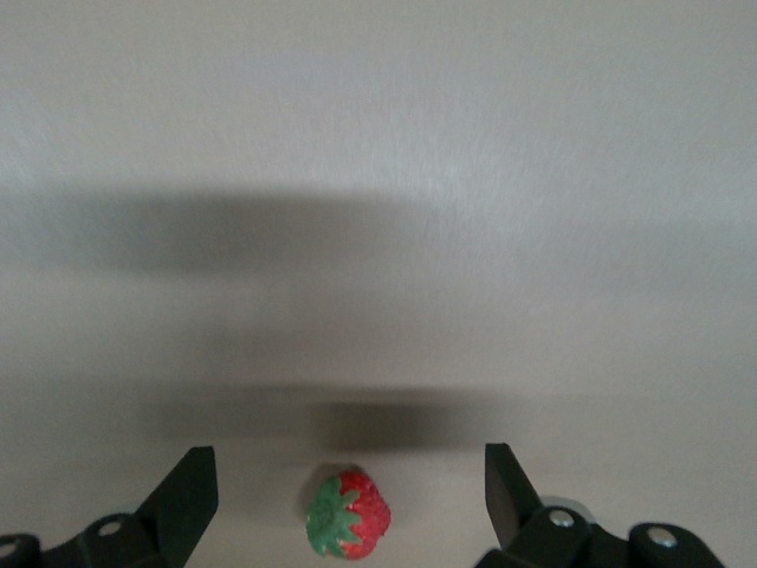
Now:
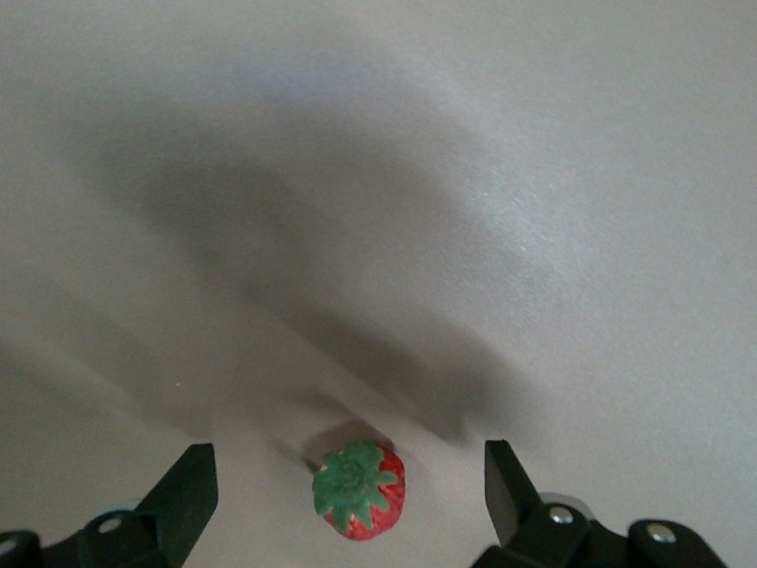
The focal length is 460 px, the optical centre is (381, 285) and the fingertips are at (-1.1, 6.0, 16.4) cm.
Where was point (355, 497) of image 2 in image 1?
[334, 528]
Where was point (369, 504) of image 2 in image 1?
[347, 526]
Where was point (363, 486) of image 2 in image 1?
[335, 515]
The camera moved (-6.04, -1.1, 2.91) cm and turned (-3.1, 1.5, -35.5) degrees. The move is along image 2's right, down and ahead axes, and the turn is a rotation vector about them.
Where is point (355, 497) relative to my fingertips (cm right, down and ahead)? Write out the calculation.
Match in image 1: (334, 528)
Lens distortion: small
With the camera's turn undone = (334, 528) rotated by (3.1, -1.5, 35.5) degrees = (201, 426)
Disparity in x = 201 - 355 = -154 px
Pixels from centre = 201 - 381 = -180 px
Depth = (focal length * move right - pixels from centre * move ahead) / disparity = (460 * (-6.04) - (-180) * 2.91) / (-154) = (-2778.4 - (-523.8)) / (-154) = -2254.6 / (-154) = 14.6 cm
Right of the camera = (x - centre x) * depth / focal length = (355 - 381) * 14.6 / 460 = -0.8 cm
Down from the camera = (y - centre y) * depth / focal length = (497 - 285) * 14.6 / 460 = 6.7 cm
From the fingertips = (right, down, depth) - fingertips = (-0.8, 6.7, 14.6) - (-1.1, 6.0, 16.4) = (0.3, 0.7, -1.8) cm
Between the fingers? yes
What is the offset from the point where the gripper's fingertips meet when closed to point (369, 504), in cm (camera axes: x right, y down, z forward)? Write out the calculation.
Match in image 1: (347, 526)
Lens distortion: small
With the camera's turn undone = (347, 526) rotated by (3.1, -1.5, 35.5) degrees = (212, 432)
Disparity in x = 212 - 369 = -157 px
Pixels from centre = 212 - 381 = -169 px
Depth = (focal length * move right - pixels from centre * move ahead) / disparity = (460 * (-6.04) - (-169) * 2.91) / (-157) = (-2778.4 - (-491.79)) / (-157) = -2286.61 / (-157) = 14.6 cm
Right of the camera = (x - centre x) * depth / focal length = (369 - 381) * 14.6 / 460 = -0.4 cm
Down from the camera = (y - centre y) * depth / focal length = (504 - 285) * 14.6 / 460 = 7.0 cm
From the fingertips = (right, down, depth) - fingertips = (-0.4, 7.0, 14.6) - (-1.1, 6.0, 16.4) = (0.7, 1.0, -1.8) cm
Between the fingers? yes
